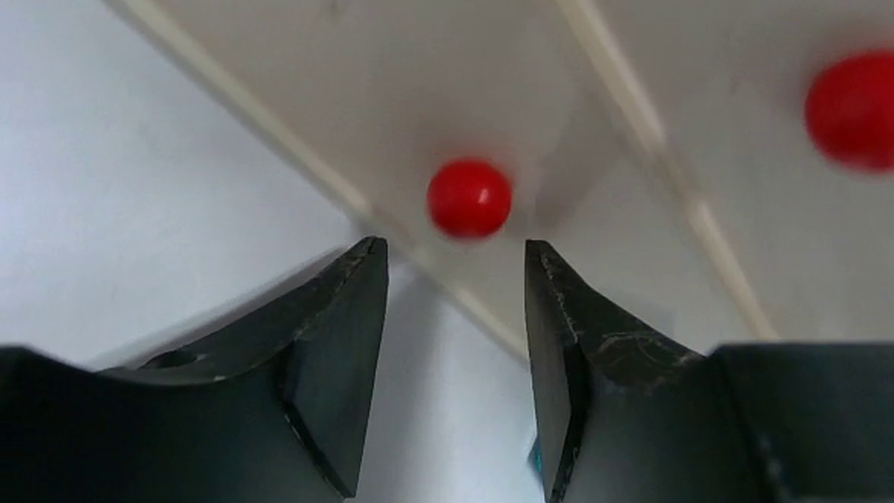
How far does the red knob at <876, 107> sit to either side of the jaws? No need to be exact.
Right: 7 centimetres
